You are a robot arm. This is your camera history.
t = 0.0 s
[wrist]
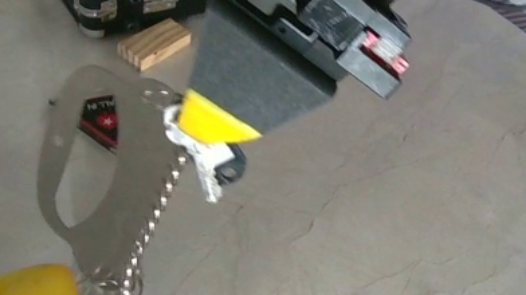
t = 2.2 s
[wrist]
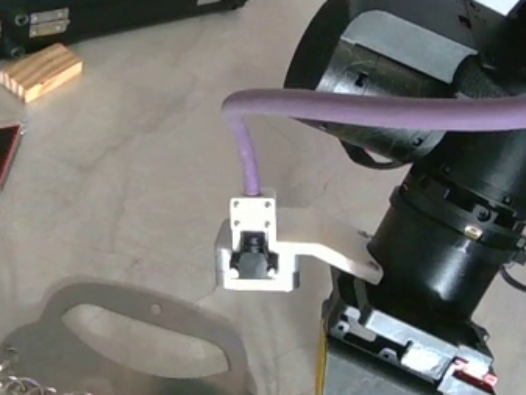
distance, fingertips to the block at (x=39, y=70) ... 41.6 cm
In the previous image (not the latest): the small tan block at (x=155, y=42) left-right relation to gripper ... left
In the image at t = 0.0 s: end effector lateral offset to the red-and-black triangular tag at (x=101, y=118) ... left: 18.1 cm
